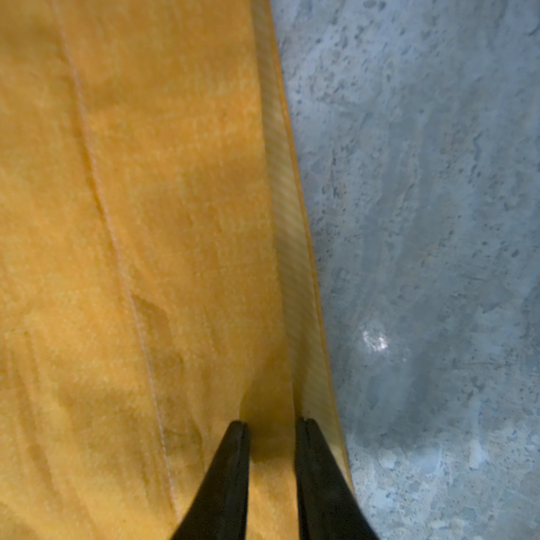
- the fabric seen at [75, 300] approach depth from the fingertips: 1.3cm
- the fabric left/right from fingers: left by 5.7cm
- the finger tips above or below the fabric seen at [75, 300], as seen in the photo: below
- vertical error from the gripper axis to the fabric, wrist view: up by 3.9cm
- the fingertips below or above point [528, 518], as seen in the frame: above
